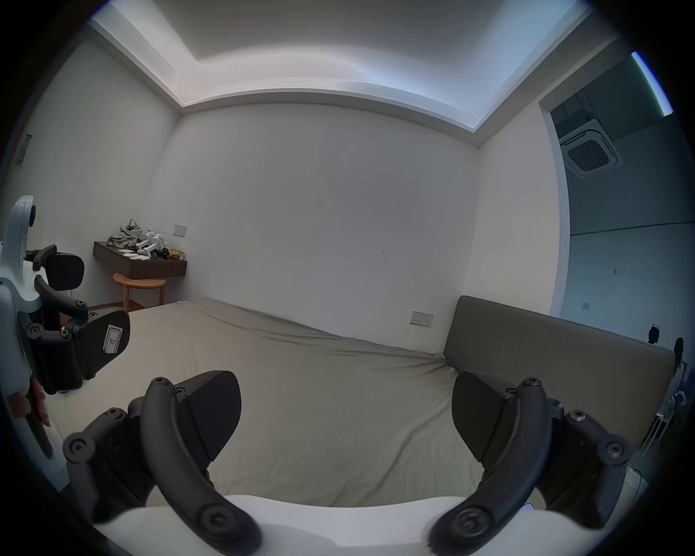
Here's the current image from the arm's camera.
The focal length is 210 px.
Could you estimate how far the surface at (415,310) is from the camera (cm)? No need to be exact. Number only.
146

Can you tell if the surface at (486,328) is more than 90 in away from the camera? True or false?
False.

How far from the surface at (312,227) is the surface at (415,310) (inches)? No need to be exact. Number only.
38

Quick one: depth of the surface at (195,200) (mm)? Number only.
1425

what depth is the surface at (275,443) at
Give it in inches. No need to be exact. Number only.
17

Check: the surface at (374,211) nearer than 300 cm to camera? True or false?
True.

